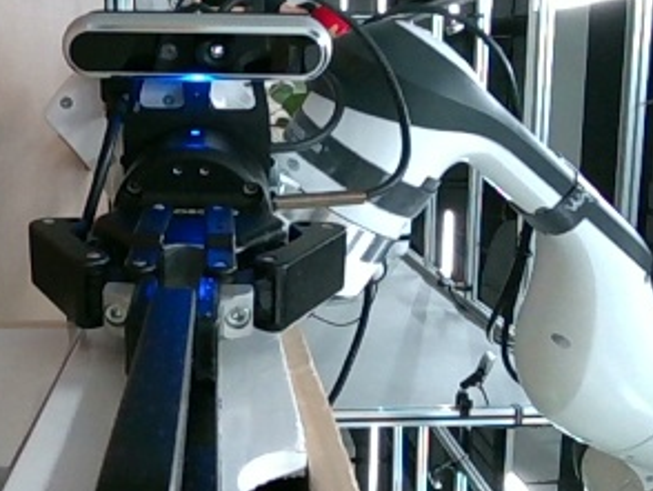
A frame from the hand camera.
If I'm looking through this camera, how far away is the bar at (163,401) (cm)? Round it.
18 cm
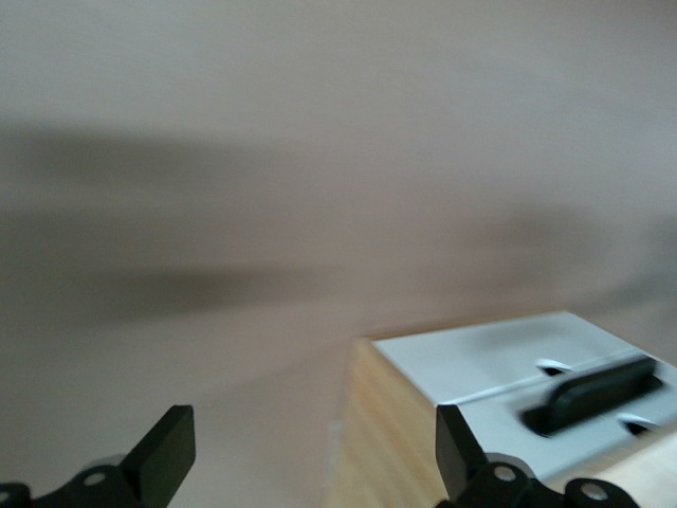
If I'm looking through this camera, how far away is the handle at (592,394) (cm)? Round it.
33 cm
